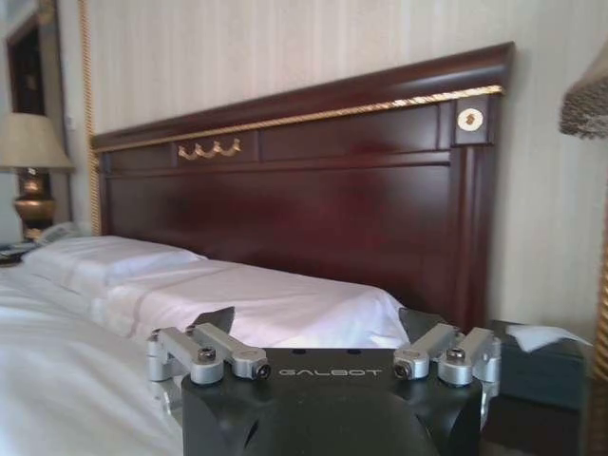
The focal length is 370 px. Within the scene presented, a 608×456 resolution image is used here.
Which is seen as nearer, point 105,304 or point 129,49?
point 105,304

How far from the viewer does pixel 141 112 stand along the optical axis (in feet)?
5.611

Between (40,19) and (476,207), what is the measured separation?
2.879 meters

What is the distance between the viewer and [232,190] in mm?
1282

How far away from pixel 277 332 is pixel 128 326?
0.427 metres

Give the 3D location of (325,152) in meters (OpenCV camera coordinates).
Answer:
(0.070, -0.216, 1.022)

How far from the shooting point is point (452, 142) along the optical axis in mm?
780

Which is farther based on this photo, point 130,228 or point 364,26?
point 130,228

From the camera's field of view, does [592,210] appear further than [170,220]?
No

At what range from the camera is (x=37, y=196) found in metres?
2.092

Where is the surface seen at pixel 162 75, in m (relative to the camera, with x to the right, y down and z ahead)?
(-0.579, -0.661, 1.568)

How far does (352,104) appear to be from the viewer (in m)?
0.935

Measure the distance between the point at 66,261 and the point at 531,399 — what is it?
4.640ft

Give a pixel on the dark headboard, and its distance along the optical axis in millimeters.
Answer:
[313, 180], 1057 millimeters

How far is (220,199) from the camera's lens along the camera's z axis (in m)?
1.325

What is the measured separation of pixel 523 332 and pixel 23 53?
3.626m

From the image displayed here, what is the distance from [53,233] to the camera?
1.947 metres

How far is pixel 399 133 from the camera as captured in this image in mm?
882
